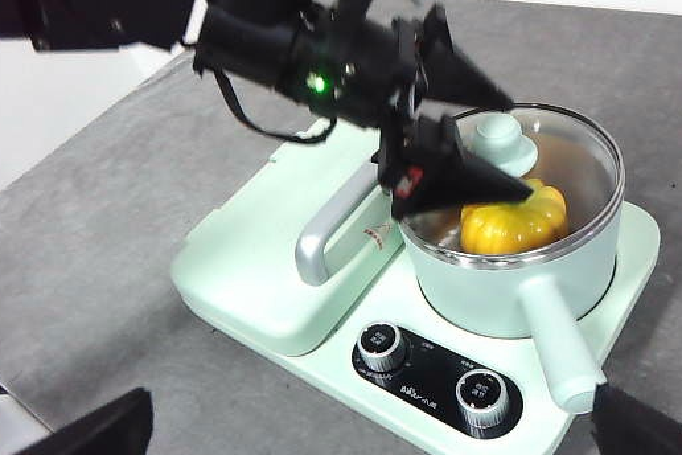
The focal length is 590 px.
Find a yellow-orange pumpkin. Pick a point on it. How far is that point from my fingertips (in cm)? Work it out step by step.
Where the fingertips would meet: at (376, 405), depth ≈ 12.3 cm
Yellow-orange pumpkin: at (513, 224), depth ≈ 43.5 cm
Forward = object depth - fingertip depth = 43.5 - 12.3 = 31.2 cm
Right of the fingertips ≈ 10.3 cm
Down from the fingertips ≈ -5.8 cm
Distance = √(forward² + right² + down²) = √(31.2² + 10.3² + (-5.8)²) = 33.4 cm
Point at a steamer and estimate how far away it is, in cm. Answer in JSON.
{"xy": [506, 294], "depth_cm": 39.3}
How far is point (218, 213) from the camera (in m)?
0.56
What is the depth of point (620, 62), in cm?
69.8
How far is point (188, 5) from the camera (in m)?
0.31
